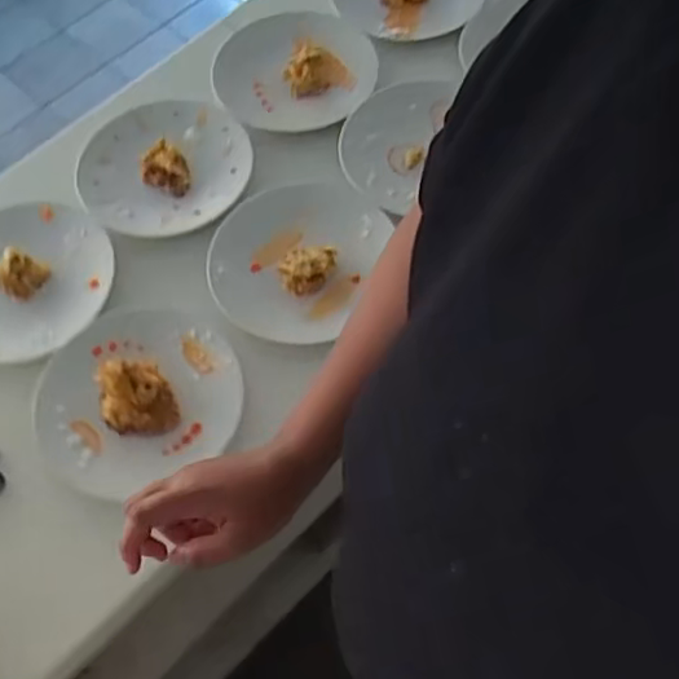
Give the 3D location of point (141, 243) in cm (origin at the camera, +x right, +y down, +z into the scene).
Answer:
(-22.0, -10.6, 87.0)

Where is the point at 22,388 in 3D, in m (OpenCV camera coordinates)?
(-0.322, 0.050, 0.792)

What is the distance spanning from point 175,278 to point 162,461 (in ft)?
0.685

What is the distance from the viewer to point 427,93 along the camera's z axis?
0.955 m

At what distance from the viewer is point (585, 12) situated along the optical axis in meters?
0.292

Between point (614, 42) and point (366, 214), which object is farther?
point (366, 214)

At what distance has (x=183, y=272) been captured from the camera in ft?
2.818

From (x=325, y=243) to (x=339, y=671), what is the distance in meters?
0.936

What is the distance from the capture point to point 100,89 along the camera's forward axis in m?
2.177

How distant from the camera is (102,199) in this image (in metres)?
0.906

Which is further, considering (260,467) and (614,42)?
(260,467)

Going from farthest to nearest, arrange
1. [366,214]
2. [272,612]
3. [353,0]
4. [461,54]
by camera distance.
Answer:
[272,612], [353,0], [461,54], [366,214]

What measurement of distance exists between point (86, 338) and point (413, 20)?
1.909 ft

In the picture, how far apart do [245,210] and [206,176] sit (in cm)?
7.1

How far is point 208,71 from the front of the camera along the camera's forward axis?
3.348ft

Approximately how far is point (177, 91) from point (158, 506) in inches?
24.76

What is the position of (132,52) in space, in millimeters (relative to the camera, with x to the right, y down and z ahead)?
(-588, -814, 2225)

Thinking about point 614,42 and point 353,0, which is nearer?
point 614,42

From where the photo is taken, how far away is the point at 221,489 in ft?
1.746

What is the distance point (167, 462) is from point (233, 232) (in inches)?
10.42

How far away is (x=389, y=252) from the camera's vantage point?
0.532 meters

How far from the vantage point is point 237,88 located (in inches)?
40.42

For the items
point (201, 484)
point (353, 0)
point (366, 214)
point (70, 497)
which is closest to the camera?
point (201, 484)
